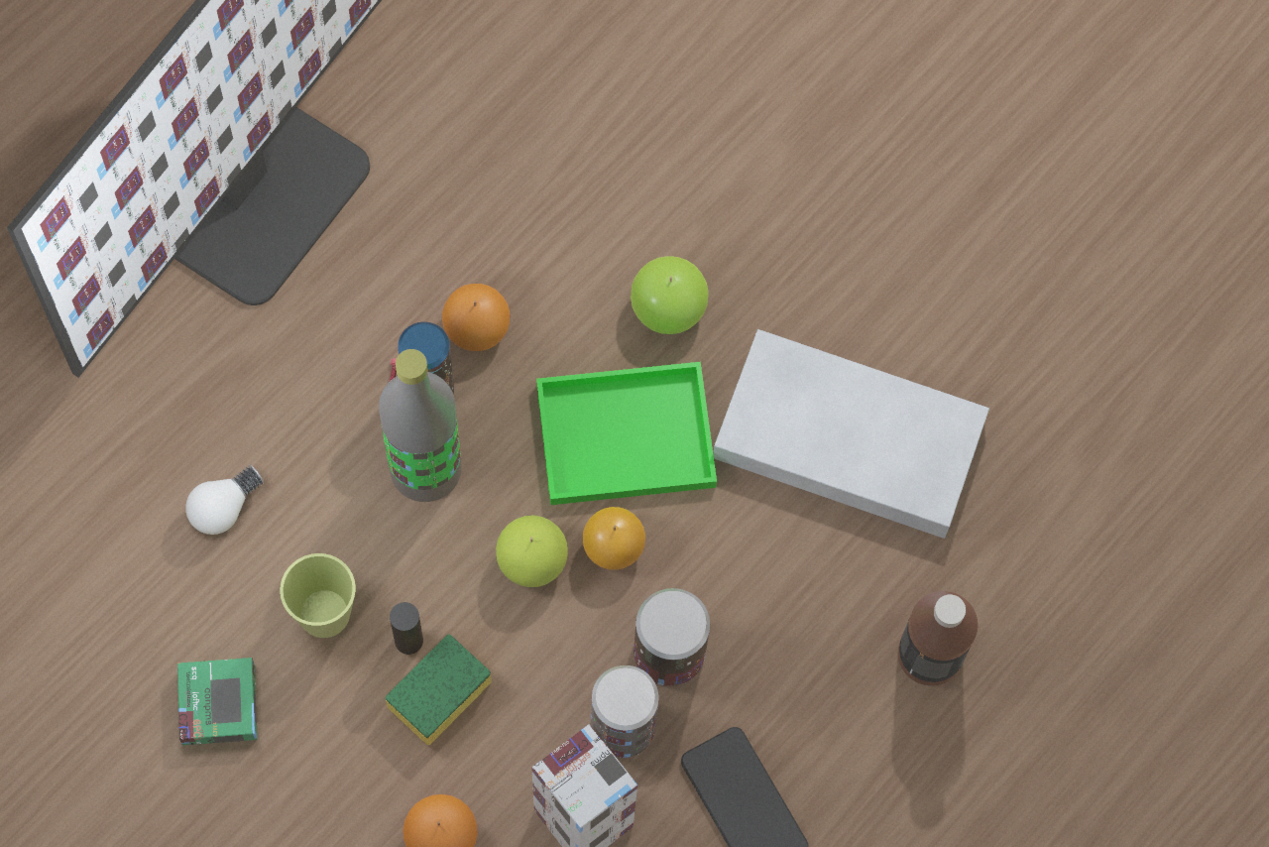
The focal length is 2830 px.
Camera-to-monitor at [196, 170] range? (in m) Return JSON.
Answer:
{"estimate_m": 2.88}
What is the distance between the can at [625, 709] and the monitor at [196, 170], measured point to point? (in m) Return JSON.
Answer:
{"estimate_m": 0.70}
i need the depth for the box at [217, 701]
(in m) Return JSON.
Answer:
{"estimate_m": 2.87}
Find the distance between the can at [625, 709] and the camera. (in m) Return JSON.
Answer:
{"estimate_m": 2.78}
5.6 meters — is pixel [345, 29] closer than that to the camera? Return JSON.
Answer:
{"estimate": true}
Please tell me the depth of pixel [654, 392] as seen from the camera. (in m) Return JSON.
Answer:
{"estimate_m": 3.02}
Depth estimate for pixel [628, 696], please. (in m) Return JSON.
Answer:
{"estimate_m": 2.78}
